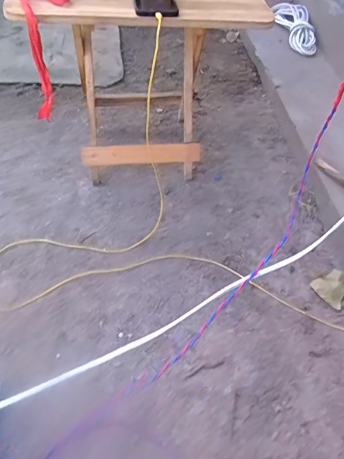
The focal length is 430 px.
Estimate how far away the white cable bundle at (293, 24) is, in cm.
179.4
